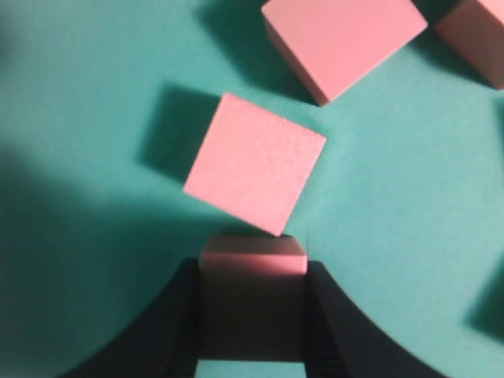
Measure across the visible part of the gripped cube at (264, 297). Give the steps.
Real span ~ 2.9 cm
Opposite edges: (201, 296), (304, 298)
Span in the image = sqrt((304 - 201)**2 + (298 - 296)**2) = 103 px
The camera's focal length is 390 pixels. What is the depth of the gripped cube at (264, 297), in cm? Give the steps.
Depth = focal length * real span / span in the image = 390 * 2.9 / 103 = 11.0 cm
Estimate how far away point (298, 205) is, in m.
0.135
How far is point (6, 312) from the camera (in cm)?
14.8
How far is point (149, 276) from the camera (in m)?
0.142
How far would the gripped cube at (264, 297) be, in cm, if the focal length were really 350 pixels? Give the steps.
Depth = focal length * real span / span in the image = 350 * 2.9 / 103 = 9.9 cm
